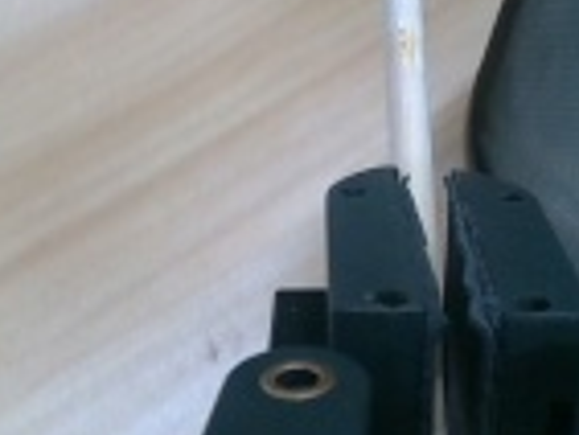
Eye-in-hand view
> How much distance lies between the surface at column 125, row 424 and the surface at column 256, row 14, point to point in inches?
7.6 inches
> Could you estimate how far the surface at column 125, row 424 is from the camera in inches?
12.7 inches
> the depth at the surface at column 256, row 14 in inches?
16.2 inches
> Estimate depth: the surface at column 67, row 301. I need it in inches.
13.5 inches
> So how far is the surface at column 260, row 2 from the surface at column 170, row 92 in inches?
2.5 inches
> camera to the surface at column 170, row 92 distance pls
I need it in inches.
15.3 inches
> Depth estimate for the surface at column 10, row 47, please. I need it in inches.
15.5 inches
